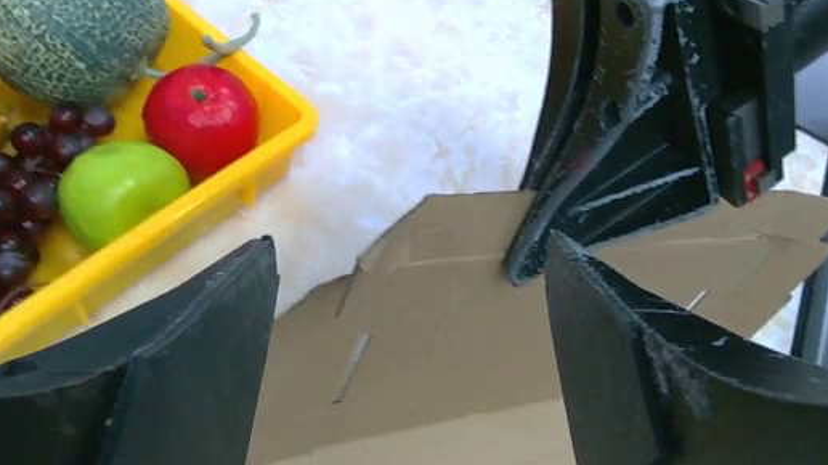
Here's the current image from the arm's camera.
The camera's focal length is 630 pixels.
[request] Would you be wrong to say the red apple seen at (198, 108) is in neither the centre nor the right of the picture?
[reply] no
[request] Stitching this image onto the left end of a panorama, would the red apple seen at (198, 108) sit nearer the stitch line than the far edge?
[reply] no
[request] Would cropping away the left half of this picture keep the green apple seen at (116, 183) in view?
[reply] no
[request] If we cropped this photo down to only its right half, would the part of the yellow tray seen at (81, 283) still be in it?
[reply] no
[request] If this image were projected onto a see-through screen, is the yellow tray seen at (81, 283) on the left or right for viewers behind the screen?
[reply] right
